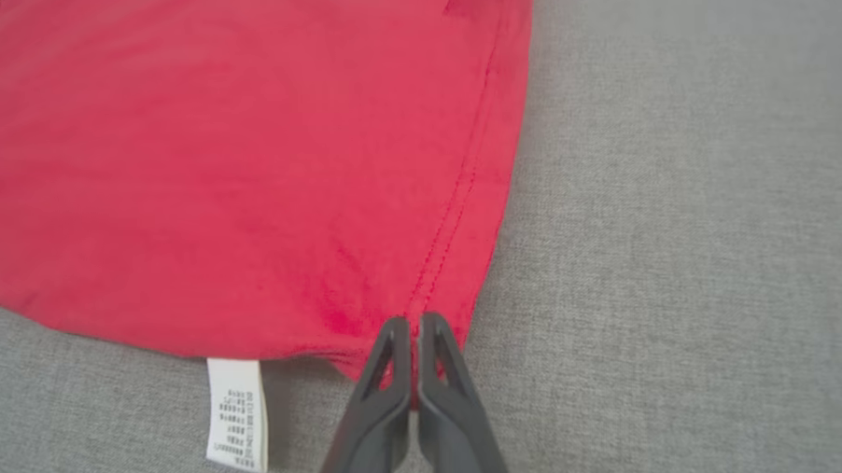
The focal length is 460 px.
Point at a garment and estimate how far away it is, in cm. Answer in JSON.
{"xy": [195, 163], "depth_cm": 19.8}
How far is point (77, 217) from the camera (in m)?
0.193
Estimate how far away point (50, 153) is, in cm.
21.7
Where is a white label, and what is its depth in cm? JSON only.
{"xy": [236, 448], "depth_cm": 12.9}
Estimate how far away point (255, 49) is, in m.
0.230
